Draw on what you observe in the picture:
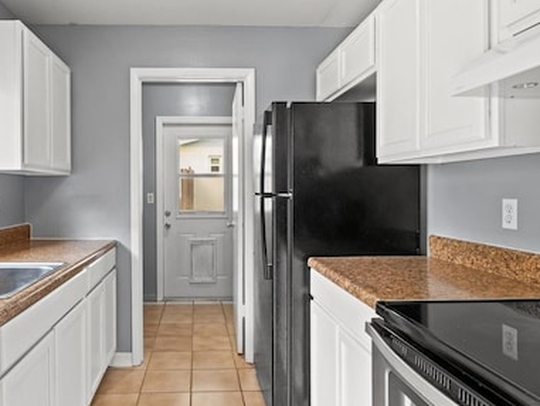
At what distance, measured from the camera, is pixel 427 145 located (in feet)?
5.94

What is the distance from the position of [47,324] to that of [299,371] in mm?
1278

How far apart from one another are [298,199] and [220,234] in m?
2.88

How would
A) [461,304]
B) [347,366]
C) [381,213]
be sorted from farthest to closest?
[381,213] > [347,366] > [461,304]

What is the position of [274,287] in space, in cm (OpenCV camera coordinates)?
(1, 43, 241)

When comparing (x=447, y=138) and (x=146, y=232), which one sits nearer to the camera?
(x=447, y=138)

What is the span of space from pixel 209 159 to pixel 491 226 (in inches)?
135

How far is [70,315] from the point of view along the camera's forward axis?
201cm

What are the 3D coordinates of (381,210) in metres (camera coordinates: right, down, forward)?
(0.55, 0.04, 2.40)

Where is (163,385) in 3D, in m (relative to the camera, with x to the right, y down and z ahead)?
(-0.68, 1.15, 2.86)

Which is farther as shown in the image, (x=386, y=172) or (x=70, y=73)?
(x=70, y=73)

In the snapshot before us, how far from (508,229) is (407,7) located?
955mm

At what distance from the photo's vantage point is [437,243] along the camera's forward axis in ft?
7.63

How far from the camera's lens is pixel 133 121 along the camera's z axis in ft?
10.3

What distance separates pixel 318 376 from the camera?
2198 millimetres

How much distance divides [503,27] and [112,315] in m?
2.64

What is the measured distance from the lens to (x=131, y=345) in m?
3.16

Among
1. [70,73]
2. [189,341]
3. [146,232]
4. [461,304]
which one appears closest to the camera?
[461,304]

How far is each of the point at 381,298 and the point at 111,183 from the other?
226cm

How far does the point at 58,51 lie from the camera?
308 cm

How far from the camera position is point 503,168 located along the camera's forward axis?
1926 millimetres

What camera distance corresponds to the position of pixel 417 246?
2.43m

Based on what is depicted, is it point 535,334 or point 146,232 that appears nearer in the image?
point 535,334
